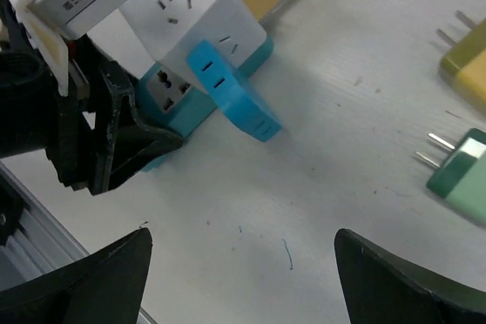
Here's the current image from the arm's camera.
Prompt: What's the sideways direction that gets the gripper clear of the white socket block @ (172, 16)?
Response: right

Prompt: To bring the white socket block @ (172, 16) over to the blue power strip @ (197, 105), does the robot need to move it down or up in the image?
Response: down

Prompt: So, is the blue power strip @ (197, 105) currently right of my fingers? Yes or no?
Response: no

Prompt: Is 20 centimetres forward too short, in the sense that the gripper's fingertips would stop short of the blue power strip @ (197, 105)? Yes or no?
Response: no

